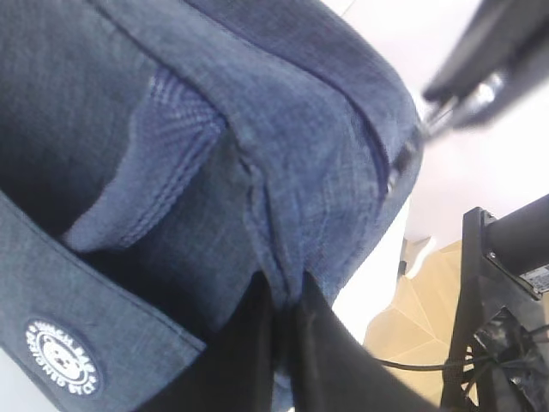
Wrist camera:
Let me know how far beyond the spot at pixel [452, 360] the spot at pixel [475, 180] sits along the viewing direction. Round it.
38 in
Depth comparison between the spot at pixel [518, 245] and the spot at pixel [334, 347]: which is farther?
the spot at pixel [518, 245]
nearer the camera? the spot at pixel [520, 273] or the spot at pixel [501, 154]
the spot at pixel [520, 273]
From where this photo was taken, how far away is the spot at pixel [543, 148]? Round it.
50 in
